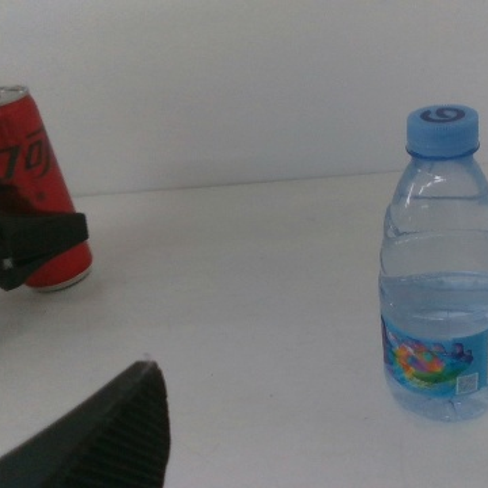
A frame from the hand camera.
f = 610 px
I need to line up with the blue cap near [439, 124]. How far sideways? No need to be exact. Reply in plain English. Taken left-right from the claw, the blue cap near [439, 124] is located 4 cm right.
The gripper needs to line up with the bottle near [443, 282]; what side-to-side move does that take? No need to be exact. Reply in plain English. The left/right gap between the gripper fingers and the bottle near [443, 282] measures 5 cm right.
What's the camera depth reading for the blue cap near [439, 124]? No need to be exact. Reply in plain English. The camera sees the blue cap near [439, 124] at a depth of 25 cm.
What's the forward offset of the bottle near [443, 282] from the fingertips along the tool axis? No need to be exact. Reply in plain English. Moving straight along its axis, the tool tip reaches the level of the bottle near [443, 282] after 16 cm.
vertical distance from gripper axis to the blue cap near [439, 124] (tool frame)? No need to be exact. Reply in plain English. Aligning the fingers with the blue cap near [439, 124], as seen in the wrist camera, takes a vertical move of 3 cm up.
